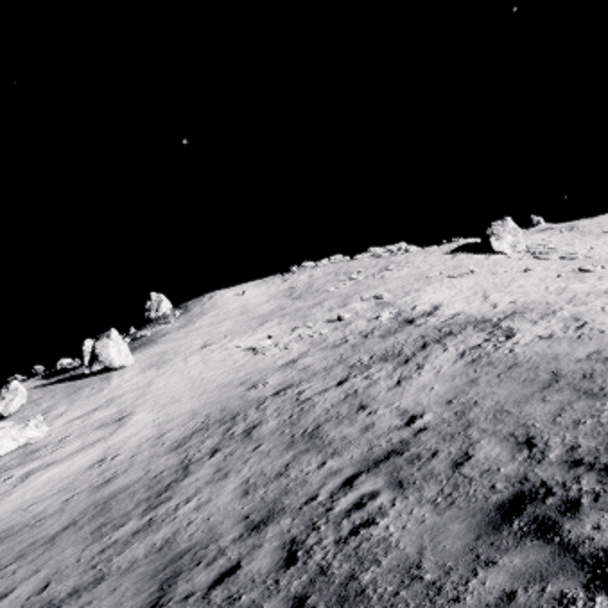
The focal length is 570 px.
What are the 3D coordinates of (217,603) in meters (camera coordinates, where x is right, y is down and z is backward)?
(-1.13, 3.96, -7.27)

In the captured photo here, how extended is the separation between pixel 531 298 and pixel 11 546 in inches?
929

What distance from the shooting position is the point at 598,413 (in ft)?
30.4

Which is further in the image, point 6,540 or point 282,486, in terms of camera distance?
point 6,540

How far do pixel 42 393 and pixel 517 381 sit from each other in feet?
96.5

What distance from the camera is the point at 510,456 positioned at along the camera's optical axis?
8721 millimetres

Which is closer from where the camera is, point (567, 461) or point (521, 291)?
point (567, 461)

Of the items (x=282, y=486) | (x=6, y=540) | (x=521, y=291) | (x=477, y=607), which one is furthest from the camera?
(x=521, y=291)

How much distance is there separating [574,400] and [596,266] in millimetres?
30990

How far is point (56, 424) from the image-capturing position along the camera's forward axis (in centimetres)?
2688

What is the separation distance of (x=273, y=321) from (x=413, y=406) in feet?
88.1

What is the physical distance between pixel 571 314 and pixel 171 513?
554 inches

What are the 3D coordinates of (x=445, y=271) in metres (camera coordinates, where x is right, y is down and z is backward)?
(11.30, -2.32, -45.98)

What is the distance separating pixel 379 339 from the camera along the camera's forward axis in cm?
2620

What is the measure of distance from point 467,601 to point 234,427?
520 inches

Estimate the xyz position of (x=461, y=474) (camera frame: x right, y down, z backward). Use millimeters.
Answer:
(2439, 2679, -8686)

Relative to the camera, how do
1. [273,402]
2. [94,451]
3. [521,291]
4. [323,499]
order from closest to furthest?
1. [323,499]
2. [273,402]
3. [94,451]
4. [521,291]

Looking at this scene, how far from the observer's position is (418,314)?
31.9m

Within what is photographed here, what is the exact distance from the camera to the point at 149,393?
28.1 m

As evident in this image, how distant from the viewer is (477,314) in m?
25.2

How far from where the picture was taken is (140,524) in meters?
12.2

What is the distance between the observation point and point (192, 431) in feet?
62.9

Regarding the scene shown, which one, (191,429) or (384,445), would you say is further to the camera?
(191,429)
